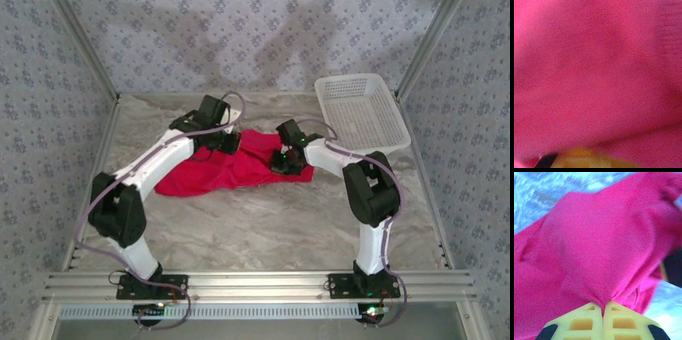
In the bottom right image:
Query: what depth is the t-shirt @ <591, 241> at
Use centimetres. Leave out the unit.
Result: 20.3
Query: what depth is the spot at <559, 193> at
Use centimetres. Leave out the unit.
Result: 26.1
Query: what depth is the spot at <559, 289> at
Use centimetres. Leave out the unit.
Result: 21.3
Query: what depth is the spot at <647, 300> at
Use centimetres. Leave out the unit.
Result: 23.8
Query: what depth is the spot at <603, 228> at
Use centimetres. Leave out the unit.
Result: 21.8
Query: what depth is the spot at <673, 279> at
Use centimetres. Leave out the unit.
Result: 19.3
